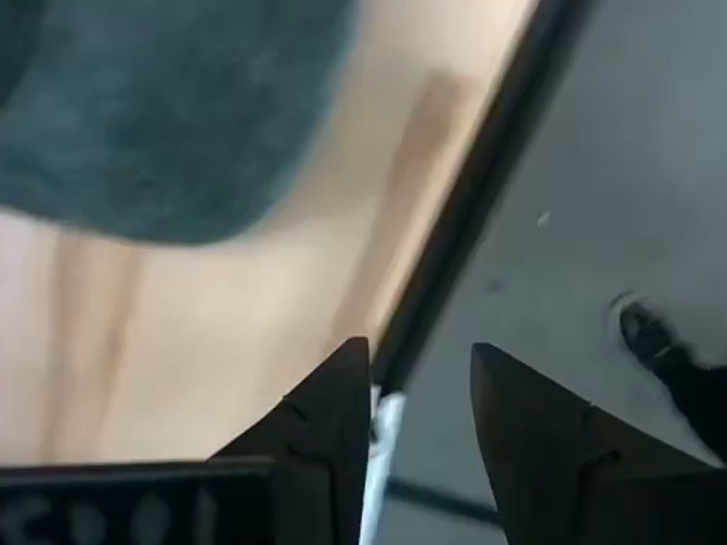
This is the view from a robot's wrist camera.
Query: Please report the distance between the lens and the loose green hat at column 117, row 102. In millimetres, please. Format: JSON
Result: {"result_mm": 180}
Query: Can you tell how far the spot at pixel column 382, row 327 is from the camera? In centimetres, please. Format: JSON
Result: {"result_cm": 22.3}
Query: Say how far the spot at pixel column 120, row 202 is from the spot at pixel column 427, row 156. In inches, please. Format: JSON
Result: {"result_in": 4.7}
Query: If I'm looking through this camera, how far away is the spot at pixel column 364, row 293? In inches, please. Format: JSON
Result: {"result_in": 8.5}
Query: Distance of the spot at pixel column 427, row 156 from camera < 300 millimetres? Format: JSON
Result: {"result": true}
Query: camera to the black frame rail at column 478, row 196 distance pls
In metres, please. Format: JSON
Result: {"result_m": 0.203}
